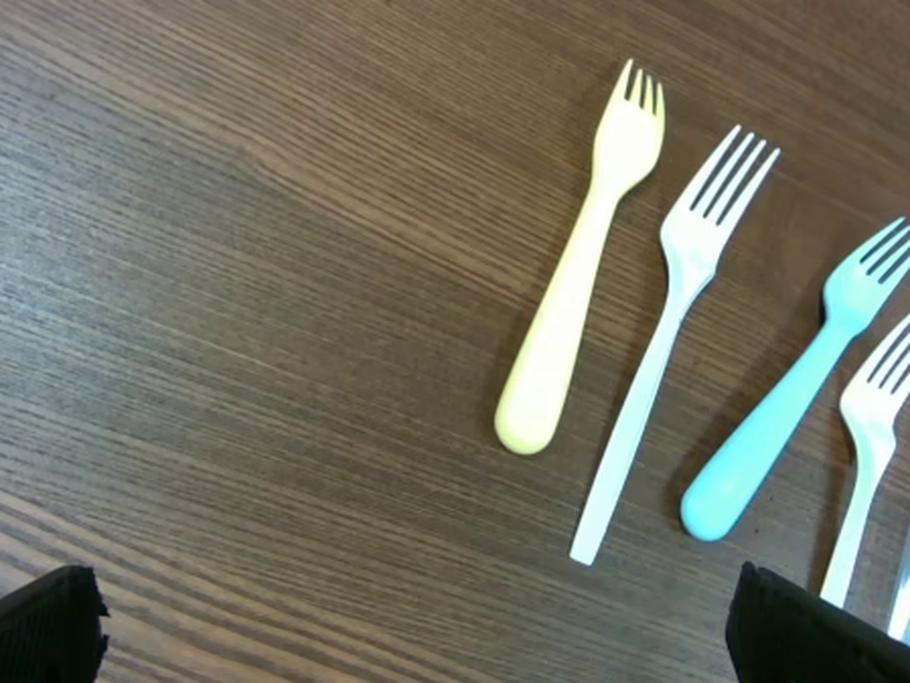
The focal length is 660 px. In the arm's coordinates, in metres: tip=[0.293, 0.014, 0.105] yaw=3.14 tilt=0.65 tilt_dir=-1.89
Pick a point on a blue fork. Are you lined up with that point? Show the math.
Blue fork: at (803, 386)
Spot straight below the gripper: (329, 526)
Error right in the image ≈ 0.181 m
Error up in the image ≈ 0.051 m
Image right, in the arm's axes = (cos(yaw), sin(yaw)) = (cos(3.14), sin(3.14)) = (-1.000, 0.002)
Image up, in the arm's axes = (-sin(yaw), cos(yaw)) = (-0.002, -1.000)
Move = error right × image right + error up × image up = 0.181 × (-1.000, 0.002) + 0.051 × (-0.002, -1.000) = (-0.181, -0.051) m
New position = tip + move = (0.293, 0.014) + (-0.181, -0.051) = (0.112, -0.037) m
Distance to move = √((-0.181)² + (-0.051)²) = 0.188 m
Lined up (within 0.02 m)? 0.188 ≥ 0.02, so no
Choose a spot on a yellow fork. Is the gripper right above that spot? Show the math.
Yellow fork: at (576, 264)
Spot straight below the gripper: (329, 526)
Error right in the image ≈ 0.086 m
Error up in the image ≈ 0.092 m
Image right, in the arm's axes = (cos(yaw), sin(yaw)) = (cos(3.14), sin(3.14)) = (-1.000, 0.002)
Image up, in the arm's axes = (-sin(yaw), cos(yaw)) = (-0.002, -1.000)
Move = error right × image right + error up × image up = 0.086 × (-1.000, 0.002) + 0.092 × (-0.002, -1.000) = (-0.086, -0.092) m
New position = tip + move = (0.293, 0.014) + (-0.086, -0.092) = (0.207, -0.078) m
Distance to move = √((-0.086)² + (-0.092)²) = 0.126 m
Lined up (within 0.02 m)? 0.126 ≥ 0.02, so no
